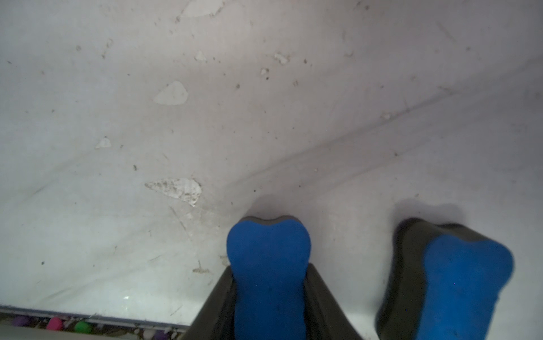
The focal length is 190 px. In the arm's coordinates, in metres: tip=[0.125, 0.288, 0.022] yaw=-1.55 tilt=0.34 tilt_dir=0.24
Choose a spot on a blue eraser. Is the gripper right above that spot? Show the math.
Blue eraser: at (269, 265)
Spot straight below the gripper: (269, 275)
Gap right in the image ≈ 0.001 m
Gap up in the image ≈ 0.012 m
Image right, in the arm's axes = (cos(yaw), sin(yaw)) = (cos(-1.55), sin(-1.55)) = (0.021, -1.000)
Image up, in the arm's axes = (-sin(yaw), cos(yaw)) = (1.000, 0.021)
Move = gap right × image right + gap up × image up = 0.001 × (0.021, -1.000) + 0.012 × (1.000, 0.021) = (0.012, -0.001) m
New position = tip + move = (0.125, 0.288) + (0.012, -0.001) = (0.137, 0.287) m
Length of the move = √(0.012² + (-0.001)²) = 0.012 m
Lined up (within 0.02 m)? 0.012 < 0.02, so yes
